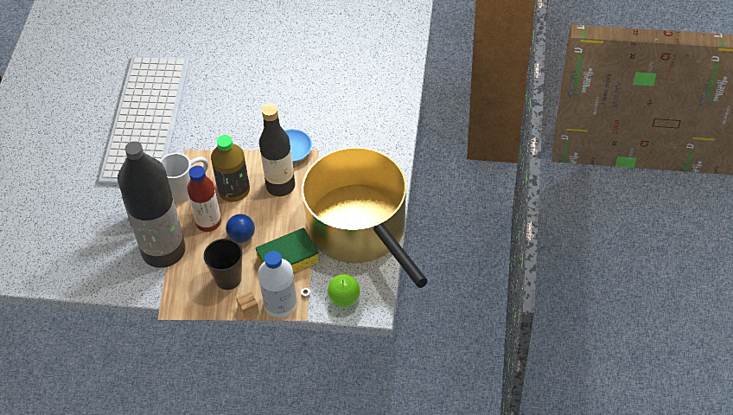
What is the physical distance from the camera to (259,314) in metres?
2.235

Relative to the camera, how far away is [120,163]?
8.040ft

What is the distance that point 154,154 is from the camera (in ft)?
8.081

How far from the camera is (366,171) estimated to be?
237.4 centimetres

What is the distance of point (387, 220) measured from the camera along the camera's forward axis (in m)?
2.219

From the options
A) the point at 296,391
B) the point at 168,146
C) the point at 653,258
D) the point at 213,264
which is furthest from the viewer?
the point at 653,258

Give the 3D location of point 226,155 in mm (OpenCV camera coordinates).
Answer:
(-271, -102, 2304)

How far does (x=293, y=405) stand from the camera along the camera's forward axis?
3.008 metres

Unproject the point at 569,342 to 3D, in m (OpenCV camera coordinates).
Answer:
(0.529, 0.353, 3.093)

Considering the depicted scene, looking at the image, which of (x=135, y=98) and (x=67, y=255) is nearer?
(x=67, y=255)

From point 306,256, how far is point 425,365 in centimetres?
89.8

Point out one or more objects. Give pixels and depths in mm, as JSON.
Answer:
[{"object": "bottle", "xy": [276, 154], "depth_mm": 2296}]

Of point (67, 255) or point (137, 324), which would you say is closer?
point (67, 255)

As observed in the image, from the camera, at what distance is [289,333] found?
10.294ft

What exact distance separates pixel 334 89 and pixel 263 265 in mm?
571

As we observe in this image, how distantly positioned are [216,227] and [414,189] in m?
1.147

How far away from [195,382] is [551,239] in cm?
104.9

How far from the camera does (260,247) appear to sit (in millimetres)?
2285
